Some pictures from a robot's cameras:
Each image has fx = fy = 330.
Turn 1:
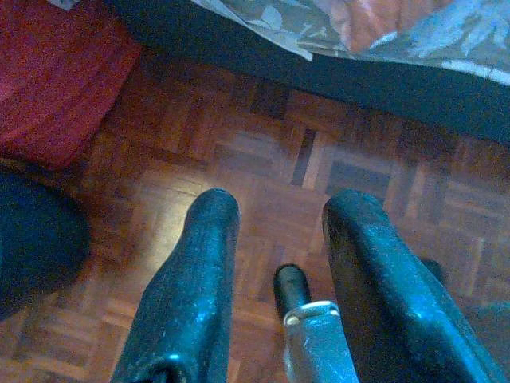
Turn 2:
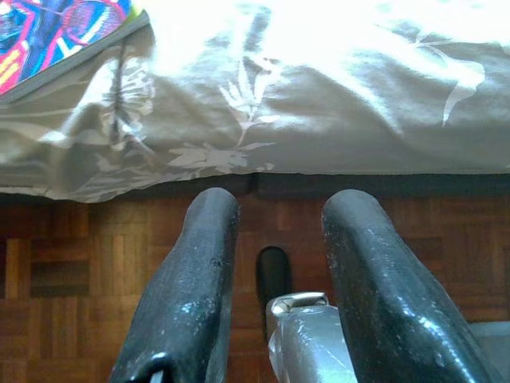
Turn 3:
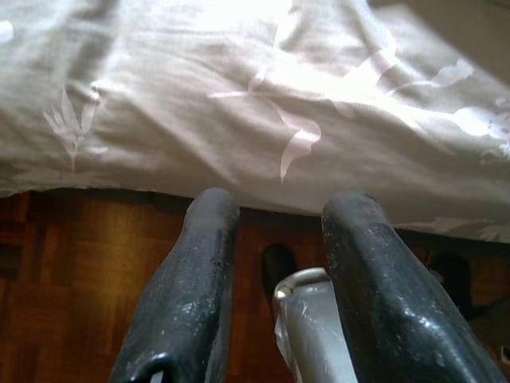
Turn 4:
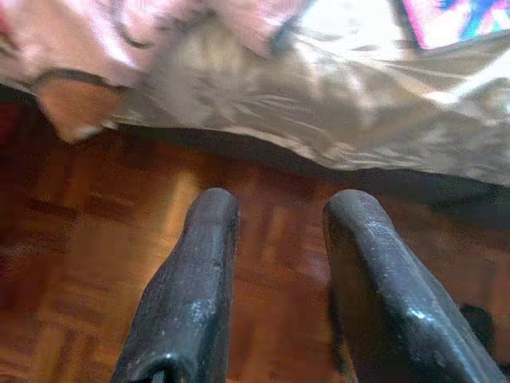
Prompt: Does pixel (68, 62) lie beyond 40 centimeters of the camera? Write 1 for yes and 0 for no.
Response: 0

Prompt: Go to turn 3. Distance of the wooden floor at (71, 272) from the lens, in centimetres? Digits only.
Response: 67.9

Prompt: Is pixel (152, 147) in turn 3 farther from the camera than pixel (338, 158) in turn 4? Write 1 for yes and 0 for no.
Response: 0

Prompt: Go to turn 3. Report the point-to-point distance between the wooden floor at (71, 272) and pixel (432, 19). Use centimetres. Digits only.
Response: 75.0

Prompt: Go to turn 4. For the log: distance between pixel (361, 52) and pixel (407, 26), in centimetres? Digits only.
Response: 3.6

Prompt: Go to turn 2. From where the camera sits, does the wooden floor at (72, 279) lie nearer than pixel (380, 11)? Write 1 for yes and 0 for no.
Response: 0

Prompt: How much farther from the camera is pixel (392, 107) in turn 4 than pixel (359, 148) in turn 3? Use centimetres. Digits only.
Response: 5.8

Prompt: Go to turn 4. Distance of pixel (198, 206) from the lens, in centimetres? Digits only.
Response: 8.7

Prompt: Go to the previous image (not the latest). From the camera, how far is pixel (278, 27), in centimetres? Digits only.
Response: 21.2

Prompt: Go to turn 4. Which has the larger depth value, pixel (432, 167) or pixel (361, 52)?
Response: pixel (432, 167)

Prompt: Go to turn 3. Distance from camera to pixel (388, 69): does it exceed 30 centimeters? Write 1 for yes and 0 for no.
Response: 0

